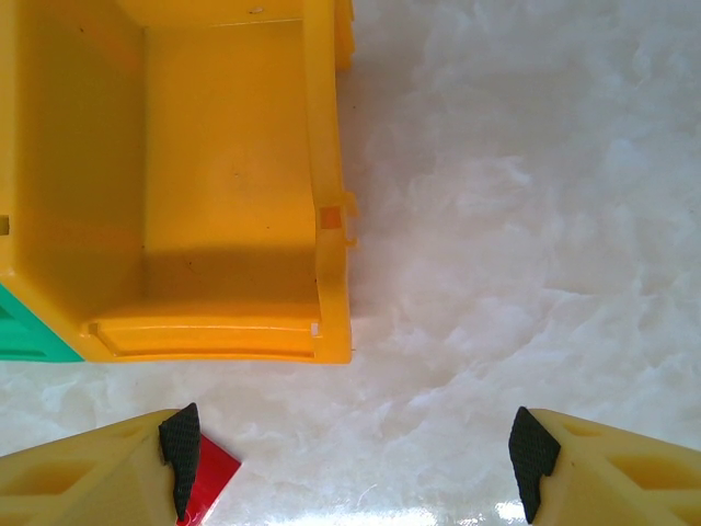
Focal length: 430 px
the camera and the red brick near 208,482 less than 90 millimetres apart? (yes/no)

No.

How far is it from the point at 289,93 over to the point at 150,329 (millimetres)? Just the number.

131

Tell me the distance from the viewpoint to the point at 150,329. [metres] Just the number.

0.178

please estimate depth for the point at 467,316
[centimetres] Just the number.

20.9

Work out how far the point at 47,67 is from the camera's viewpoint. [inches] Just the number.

6.3

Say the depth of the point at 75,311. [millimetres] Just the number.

171

